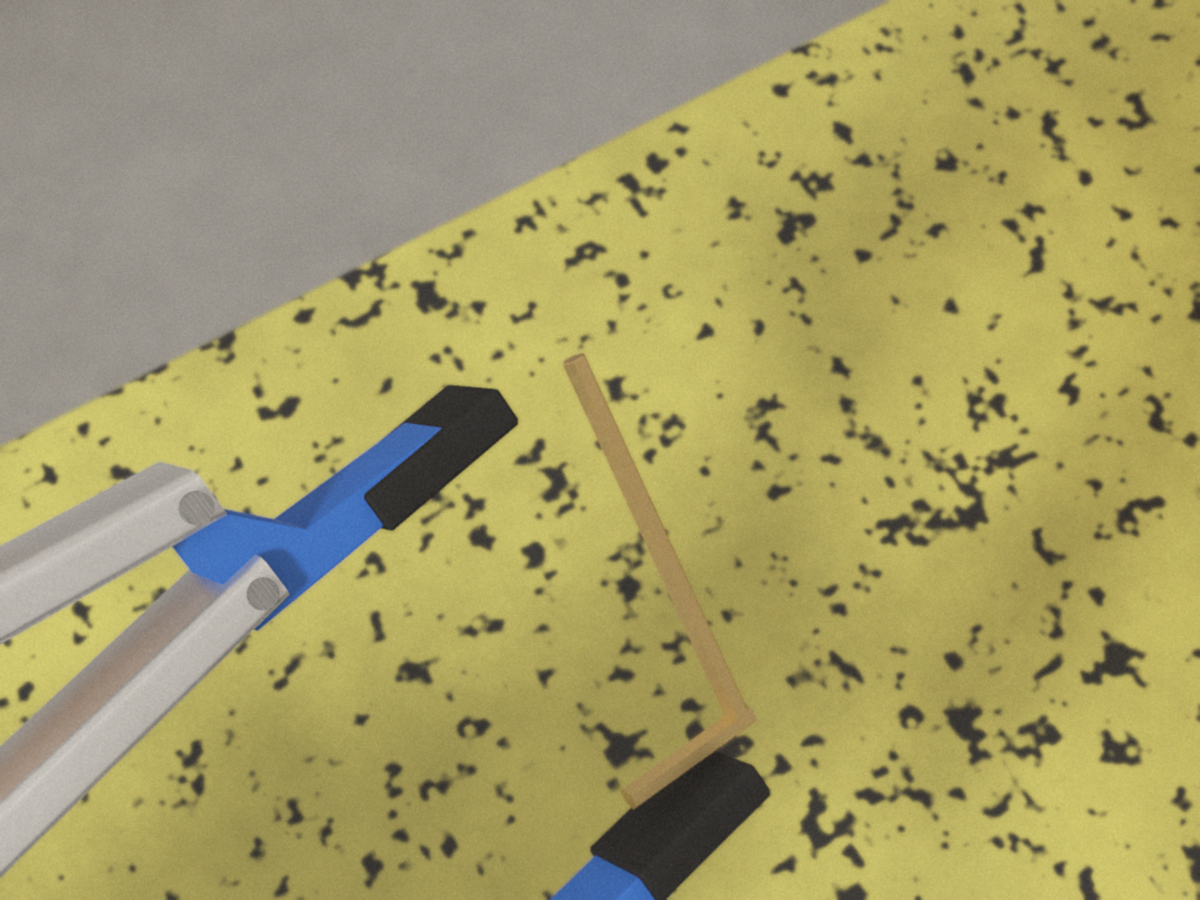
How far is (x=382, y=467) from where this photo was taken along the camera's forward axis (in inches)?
11.06

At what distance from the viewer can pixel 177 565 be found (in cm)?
57.6

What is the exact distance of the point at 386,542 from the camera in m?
0.580

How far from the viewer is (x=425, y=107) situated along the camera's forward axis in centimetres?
165.0

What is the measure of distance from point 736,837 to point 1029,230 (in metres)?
0.221

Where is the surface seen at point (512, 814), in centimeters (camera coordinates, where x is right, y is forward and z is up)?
(-2.4, 54.4, -10.1)

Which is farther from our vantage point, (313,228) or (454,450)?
(313,228)

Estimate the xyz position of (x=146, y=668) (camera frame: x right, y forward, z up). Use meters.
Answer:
(-0.060, 0.262, -0.029)

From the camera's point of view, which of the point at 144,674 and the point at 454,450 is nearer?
the point at 144,674

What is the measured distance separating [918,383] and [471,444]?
342 millimetres

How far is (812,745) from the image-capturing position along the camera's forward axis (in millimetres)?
553

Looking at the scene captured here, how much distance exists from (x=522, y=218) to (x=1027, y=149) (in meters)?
0.166

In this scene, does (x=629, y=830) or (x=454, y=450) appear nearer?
(x=454, y=450)

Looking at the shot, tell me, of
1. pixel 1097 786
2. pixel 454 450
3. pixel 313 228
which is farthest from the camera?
pixel 313 228

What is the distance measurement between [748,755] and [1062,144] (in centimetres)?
23.4

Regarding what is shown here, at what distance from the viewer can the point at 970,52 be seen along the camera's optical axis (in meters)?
0.660

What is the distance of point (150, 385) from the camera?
1.976 ft

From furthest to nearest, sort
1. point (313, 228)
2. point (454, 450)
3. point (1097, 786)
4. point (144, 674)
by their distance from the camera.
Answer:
point (313, 228) > point (1097, 786) > point (454, 450) > point (144, 674)

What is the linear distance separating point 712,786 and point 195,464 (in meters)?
0.316

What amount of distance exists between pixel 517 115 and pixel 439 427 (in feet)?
4.565

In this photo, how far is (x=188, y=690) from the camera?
0.264 metres

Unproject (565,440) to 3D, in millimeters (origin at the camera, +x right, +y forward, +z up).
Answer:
(-10, 595, 3)

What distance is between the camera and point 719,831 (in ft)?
1.010
